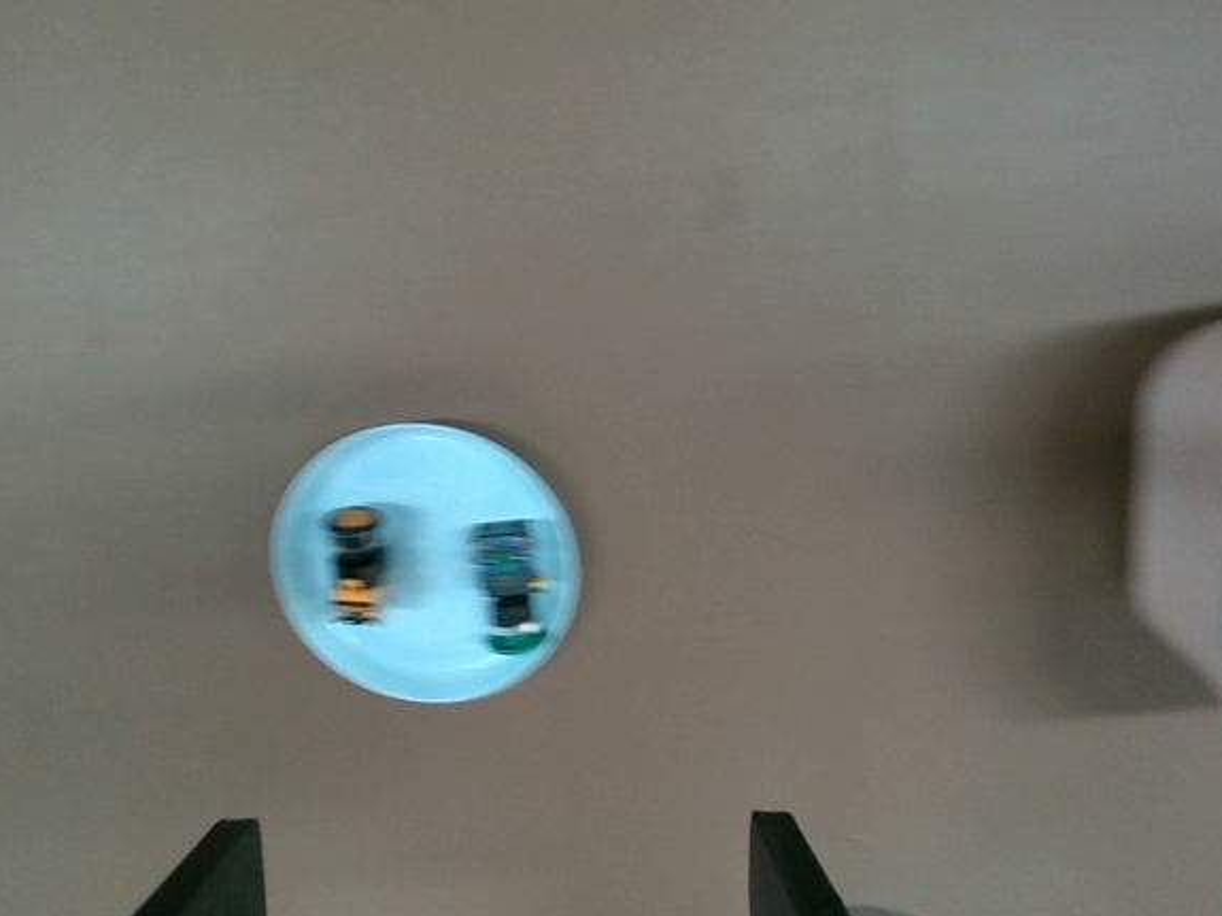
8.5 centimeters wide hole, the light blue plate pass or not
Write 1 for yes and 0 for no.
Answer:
0
